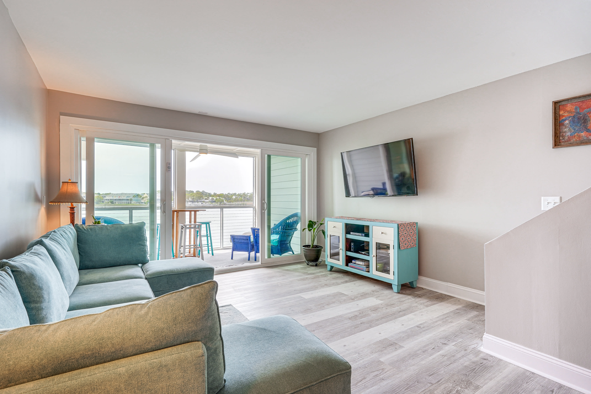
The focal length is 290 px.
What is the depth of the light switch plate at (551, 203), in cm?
262.7
